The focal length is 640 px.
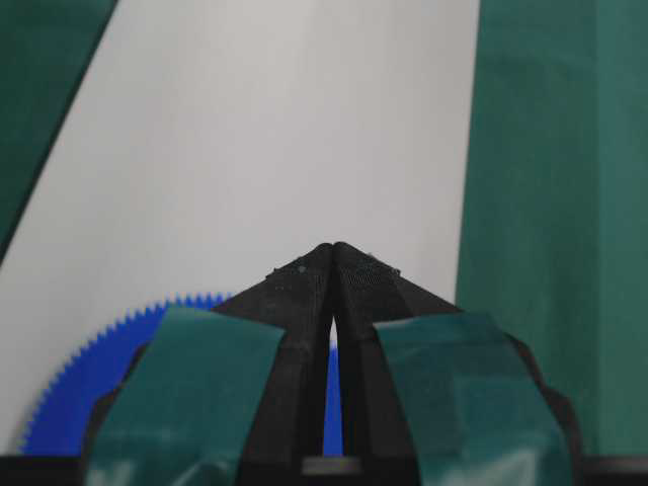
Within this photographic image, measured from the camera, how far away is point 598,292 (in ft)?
1.018

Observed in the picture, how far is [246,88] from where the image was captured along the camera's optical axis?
1.122 ft

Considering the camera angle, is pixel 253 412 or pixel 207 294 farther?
pixel 207 294

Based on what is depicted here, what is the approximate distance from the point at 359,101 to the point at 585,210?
0.427 ft

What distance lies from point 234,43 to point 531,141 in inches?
6.72

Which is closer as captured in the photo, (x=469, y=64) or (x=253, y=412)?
(x=253, y=412)

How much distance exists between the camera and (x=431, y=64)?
1.187 ft

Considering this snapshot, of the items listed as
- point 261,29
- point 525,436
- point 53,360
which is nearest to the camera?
point 525,436

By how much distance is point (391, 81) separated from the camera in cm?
35.3

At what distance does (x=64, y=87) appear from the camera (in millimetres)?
334

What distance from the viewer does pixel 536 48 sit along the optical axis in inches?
14.97

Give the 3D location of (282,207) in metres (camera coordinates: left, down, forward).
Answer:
(0.014, -0.015, 0.311)

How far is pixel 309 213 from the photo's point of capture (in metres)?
0.311

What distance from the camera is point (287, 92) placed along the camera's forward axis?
0.343 m

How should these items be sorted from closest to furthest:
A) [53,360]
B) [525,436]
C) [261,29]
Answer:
[525,436] → [53,360] → [261,29]

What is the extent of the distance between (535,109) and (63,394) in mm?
280

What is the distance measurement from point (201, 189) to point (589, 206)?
0.198m

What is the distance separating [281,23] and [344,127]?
0.076 m

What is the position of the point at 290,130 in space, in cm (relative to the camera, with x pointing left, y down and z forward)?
(1.1, -5.6, 33.2)

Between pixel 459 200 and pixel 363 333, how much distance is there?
241mm

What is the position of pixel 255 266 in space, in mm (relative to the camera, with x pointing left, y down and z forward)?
(26, 13, 295)

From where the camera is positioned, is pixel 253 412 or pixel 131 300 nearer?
pixel 253 412

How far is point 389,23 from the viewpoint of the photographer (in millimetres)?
370
